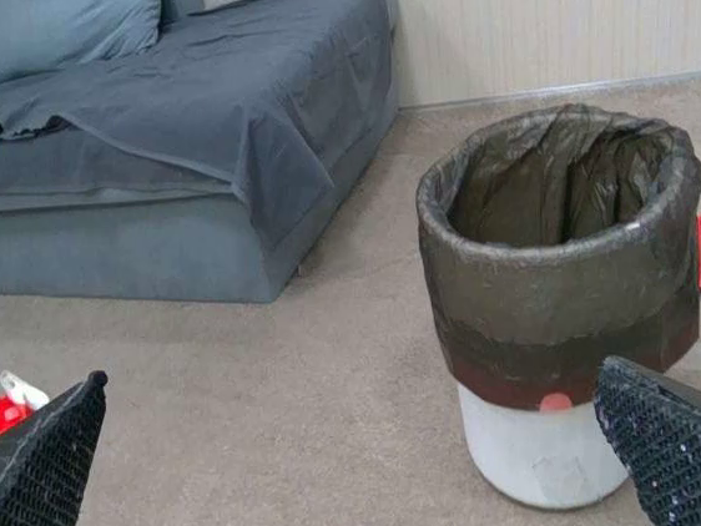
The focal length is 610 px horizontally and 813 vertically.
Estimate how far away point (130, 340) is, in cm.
120.9
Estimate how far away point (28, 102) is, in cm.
134.2
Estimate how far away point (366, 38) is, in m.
1.386
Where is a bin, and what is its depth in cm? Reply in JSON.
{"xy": [514, 200], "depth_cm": 76.3}
